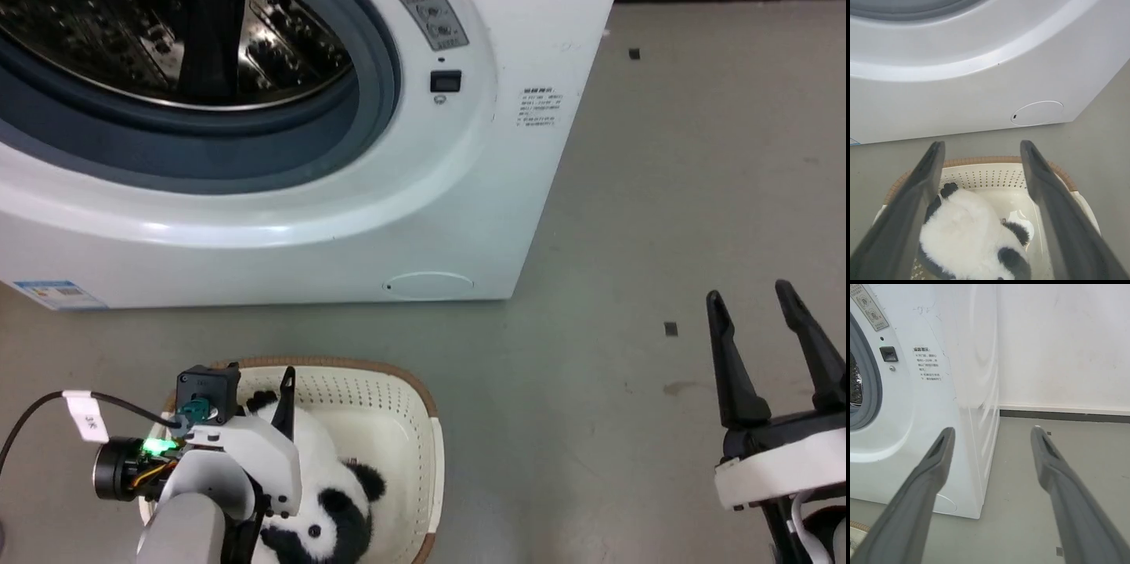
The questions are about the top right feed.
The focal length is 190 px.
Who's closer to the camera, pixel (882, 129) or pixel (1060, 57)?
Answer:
pixel (1060, 57)
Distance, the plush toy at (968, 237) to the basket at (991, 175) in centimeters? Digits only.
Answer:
11.1
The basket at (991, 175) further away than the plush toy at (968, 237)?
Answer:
yes
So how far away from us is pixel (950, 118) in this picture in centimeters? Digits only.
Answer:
39.0
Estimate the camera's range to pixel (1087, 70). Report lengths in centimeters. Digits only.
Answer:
30.0
